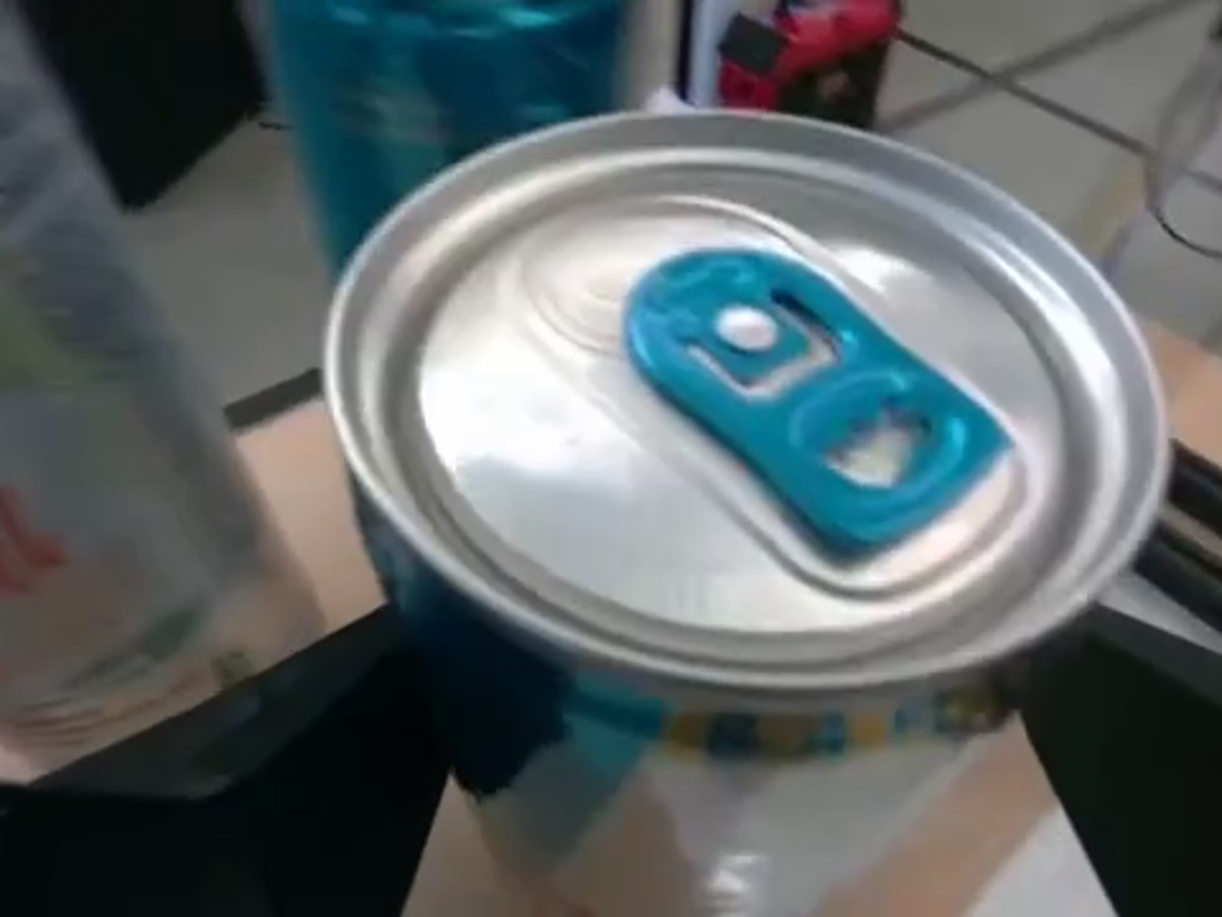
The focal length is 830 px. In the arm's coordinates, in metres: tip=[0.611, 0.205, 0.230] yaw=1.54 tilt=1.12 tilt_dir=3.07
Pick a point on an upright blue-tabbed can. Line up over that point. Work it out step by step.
Upright blue-tabbed can: pixel (742, 485)
Where the gripper would land: (742, 609)
Offset right in the image ≈ -0.007 m
Offset up in the image ≈ -0.014 m (measured in the arm's xy plane; from this camera angle, the point appears above the landing spot)
Image right, in the arm's axes = (cos(yaw), sin(yaw)) = (cos(1.54), sin(1.54)) = (0.031, 1.000)
Image up, in the arm's axes = (-sin(yaw), cos(yaw)) = (-1.000, 0.031)
Move = offset right * image right + offset up * image up = -0.007 * (0.031, 1.000) + (-0.014) * (-1.000, 0.031) = (0.014, -0.007) m
New position = tip + move = (0.611, 0.205) + (0.014, -0.007) = (0.625, 0.198) m
Distance to move = sqrt(0.014^2 + (-0.007)^2) = 0.016 m
Already lined up (within 0.02 m)? 0.016 < 0.02, so yes
